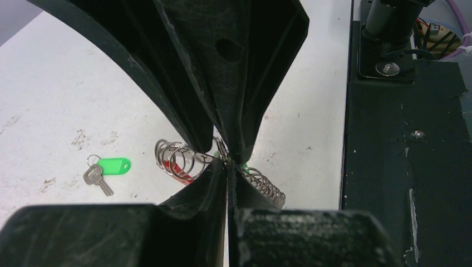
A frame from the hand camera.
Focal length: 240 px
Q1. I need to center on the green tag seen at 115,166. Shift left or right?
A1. Left, as far as I can tell.

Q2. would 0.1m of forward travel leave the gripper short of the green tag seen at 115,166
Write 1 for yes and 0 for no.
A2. 0

